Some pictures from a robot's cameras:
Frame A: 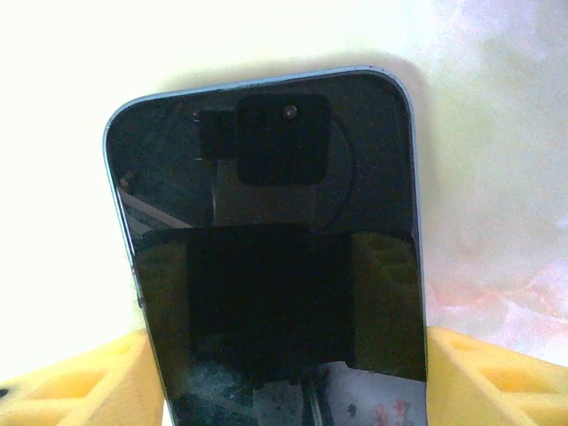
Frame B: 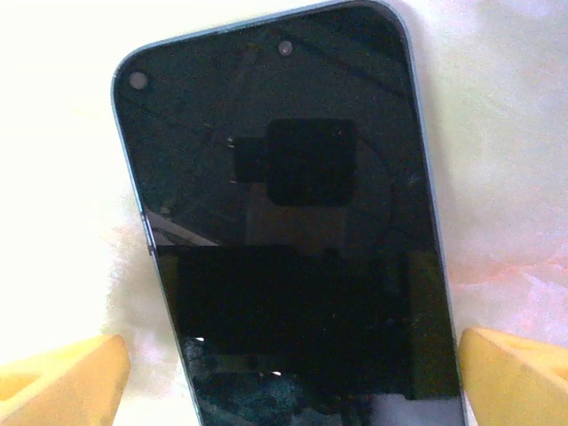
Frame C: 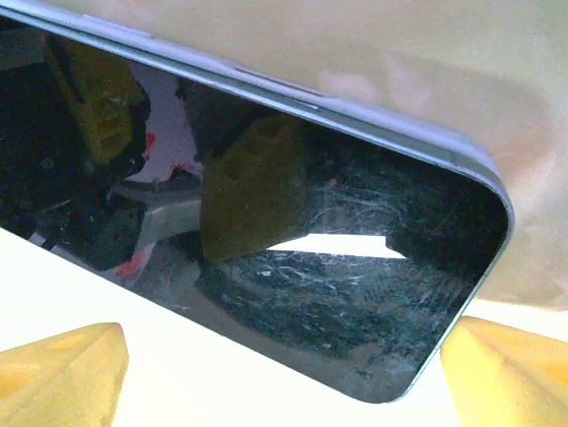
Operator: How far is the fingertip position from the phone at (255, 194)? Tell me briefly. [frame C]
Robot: Close to 0.035 meters.
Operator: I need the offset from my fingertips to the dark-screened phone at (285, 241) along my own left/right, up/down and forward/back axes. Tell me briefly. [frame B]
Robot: Estimate: 0.002 meters to the left, 0.028 meters up and 0.010 meters forward.
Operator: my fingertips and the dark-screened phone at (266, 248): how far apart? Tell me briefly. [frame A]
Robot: I'd put it at 0.029 meters.
